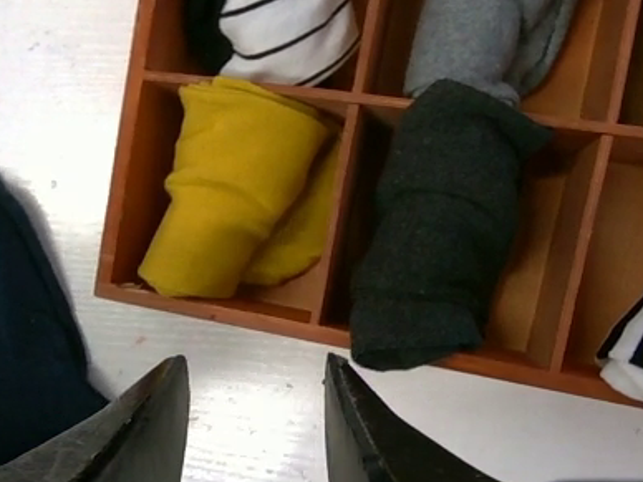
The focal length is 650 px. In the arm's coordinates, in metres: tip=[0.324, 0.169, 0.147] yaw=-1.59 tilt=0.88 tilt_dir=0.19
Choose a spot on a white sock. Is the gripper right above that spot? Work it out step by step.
White sock: at (287, 20)
Spot straight below the gripper: (326, 342)
Offset right in the picture: about -0.015 m
Offset up in the picture: about 0.117 m
Picture right, in the arm's axes = (cos(yaw), sin(yaw)) = (cos(-1.59), sin(-1.59)) = (-0.019, -1.000)
Picture up, in the arm's axes = (-sin(yaw), cos(yaw)) = (1.000, -0.019)
Move = offset right * picture right + offset up * picture up = -0.015 * (-0.019, -1.000) + 0.117 * (1.000, -0.019) = (0.117, 0.013) m
Target = tip + move = (0.324, 0.169) + (0.117, 0.013) = (0.441, 0.182) m
Distance to move = sqrt(0.117^2 + 0.013^2) = 0.118 m
Lined up (within 0.02 m)? 0.118 >= 0.02, so no
